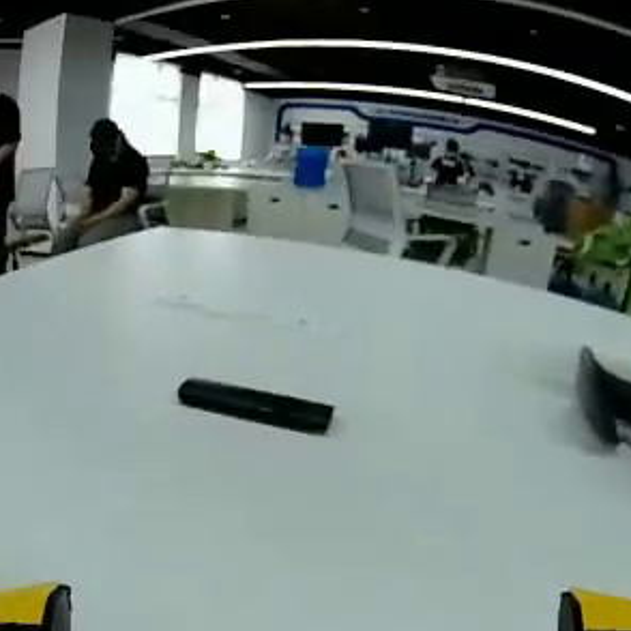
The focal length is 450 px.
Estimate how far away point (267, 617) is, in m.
0.234
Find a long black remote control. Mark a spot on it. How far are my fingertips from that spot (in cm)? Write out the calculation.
Where the fingertips would meet: at (346, 562), depth ≈ 12.8 cm
Long black remote control: at (271, 408), depth ≈ 41.7 cm
Ahead = object depth - fingertip depth = 41.7 - 12.8 = 28.9 cm
Right of the fingertips ≈ -4.6 cm
Down from the fingertips ≈ -2.6 cm
Straight-line distance = √(ahead² + right² + down²) = √(28.9² + (-4.6)² + (-2.6)²) = 29.4 cm
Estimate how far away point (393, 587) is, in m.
0.261
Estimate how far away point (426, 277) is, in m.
0.965
